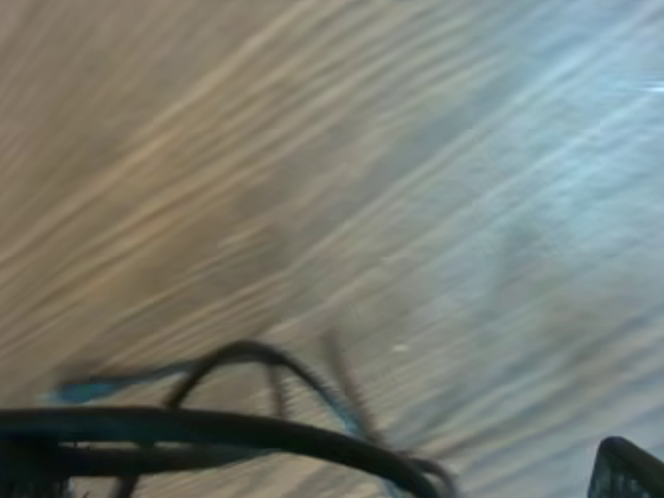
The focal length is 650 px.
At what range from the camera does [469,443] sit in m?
0.236

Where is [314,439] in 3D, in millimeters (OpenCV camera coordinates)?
(-7, 77, 264)

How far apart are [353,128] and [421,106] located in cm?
2.9

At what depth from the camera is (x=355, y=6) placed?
24.6 centimetres

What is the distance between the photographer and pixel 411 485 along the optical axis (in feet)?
0.816

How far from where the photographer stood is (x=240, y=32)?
272 mm

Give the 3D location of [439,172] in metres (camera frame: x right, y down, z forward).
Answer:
(0.039, -0.028, 0.235)

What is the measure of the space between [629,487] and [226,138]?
0.227 m

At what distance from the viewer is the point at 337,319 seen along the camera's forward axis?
0.259 m

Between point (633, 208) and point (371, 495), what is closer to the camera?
point (633, 208)

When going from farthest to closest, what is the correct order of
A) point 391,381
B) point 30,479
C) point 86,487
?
point 86,487 > point 391,381 > point 30,479

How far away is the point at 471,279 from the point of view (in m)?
0.232

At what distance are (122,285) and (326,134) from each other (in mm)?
131

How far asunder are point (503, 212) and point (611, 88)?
2.08 inches

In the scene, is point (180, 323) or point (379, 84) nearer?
point (379, 84)

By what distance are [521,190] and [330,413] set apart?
0.117 meters

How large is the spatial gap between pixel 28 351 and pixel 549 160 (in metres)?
0.285

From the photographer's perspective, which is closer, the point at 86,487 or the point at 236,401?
the point at 236,401

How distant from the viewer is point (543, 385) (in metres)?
0.222

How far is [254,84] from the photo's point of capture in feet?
0.887

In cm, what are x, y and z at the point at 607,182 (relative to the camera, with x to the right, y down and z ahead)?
(8.9, -2.2, 20.8)

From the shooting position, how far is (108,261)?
1.042 ft

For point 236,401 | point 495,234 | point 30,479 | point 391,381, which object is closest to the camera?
point 30,479
